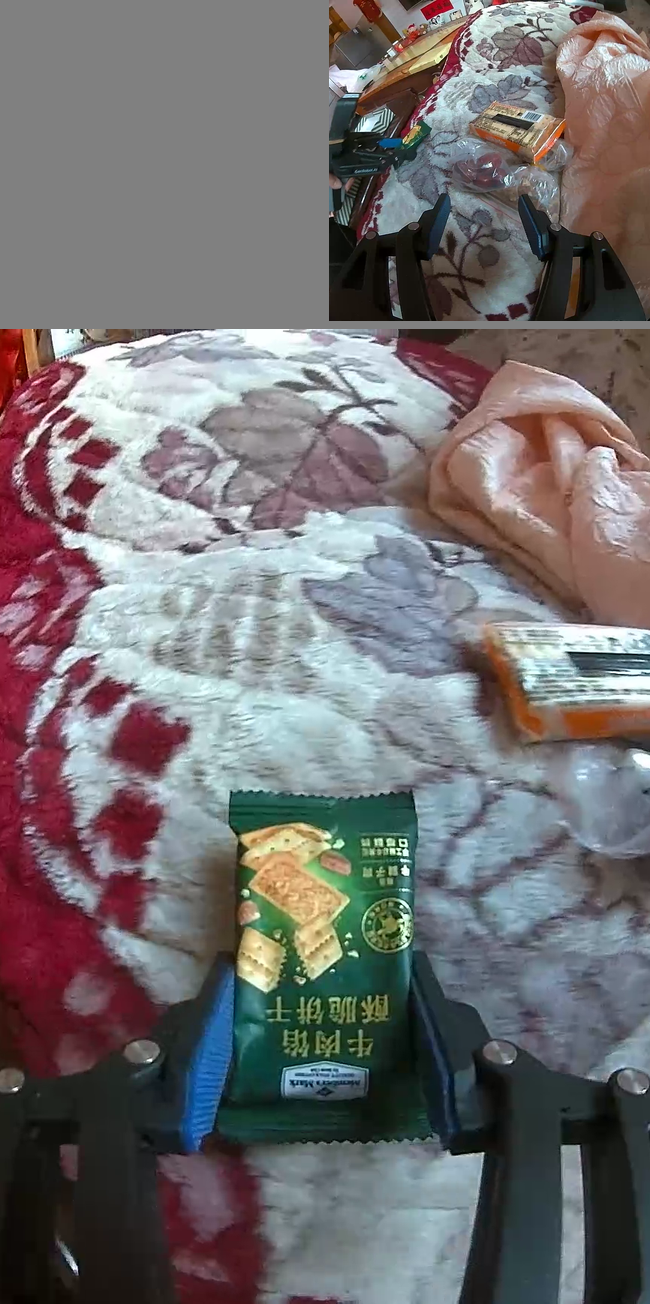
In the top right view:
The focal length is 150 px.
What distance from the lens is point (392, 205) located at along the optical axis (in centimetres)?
21.5

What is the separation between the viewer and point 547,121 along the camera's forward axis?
6.06 inches

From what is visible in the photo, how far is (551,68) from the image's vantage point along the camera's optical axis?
0.893ft

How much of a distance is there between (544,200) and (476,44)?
40.8 centimetres

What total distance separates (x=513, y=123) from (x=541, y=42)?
256 mm

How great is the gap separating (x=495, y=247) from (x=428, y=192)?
111 mm

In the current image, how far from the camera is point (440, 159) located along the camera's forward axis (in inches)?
8.63

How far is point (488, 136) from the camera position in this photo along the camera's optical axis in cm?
19.1

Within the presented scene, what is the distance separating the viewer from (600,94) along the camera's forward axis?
0.360 ft

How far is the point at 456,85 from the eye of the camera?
31.1cm

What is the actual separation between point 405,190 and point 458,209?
107 mm

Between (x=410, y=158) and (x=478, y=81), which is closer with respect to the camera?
(x=410, y=158)

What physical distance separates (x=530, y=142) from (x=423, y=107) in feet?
0.923

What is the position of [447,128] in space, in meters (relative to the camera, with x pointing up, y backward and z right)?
(0.054, -0.248, -0.071)

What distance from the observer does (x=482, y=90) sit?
27.0 cm

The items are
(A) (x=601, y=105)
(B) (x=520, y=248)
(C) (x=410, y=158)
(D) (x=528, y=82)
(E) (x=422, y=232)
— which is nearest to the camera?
(E) (x=422, y=232)

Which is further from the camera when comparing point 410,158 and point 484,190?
point 410,158

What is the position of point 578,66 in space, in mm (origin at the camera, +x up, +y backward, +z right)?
(136, -162, 131)

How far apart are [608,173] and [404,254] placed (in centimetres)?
17.5

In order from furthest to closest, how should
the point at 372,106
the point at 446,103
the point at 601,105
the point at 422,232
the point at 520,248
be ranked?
the point at 372,106 → the point at 446,103 → the point at 520,248 → the point at 601,105 → the point at 422,232

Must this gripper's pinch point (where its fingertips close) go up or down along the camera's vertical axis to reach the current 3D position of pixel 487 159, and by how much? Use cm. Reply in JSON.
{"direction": "up", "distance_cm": 3.8}

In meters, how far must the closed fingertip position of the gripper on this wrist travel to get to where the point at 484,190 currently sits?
0.037

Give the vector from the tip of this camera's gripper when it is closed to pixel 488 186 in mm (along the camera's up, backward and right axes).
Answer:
(9, -32, 2)

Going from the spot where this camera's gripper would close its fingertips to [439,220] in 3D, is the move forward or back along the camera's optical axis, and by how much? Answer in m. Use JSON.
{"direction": "back", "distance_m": 0.042}

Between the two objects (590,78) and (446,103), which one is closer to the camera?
(590,78)

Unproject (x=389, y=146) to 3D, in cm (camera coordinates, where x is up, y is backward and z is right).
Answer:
(2.7, -23.6, -18.3)

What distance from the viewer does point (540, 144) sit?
14.6 cm
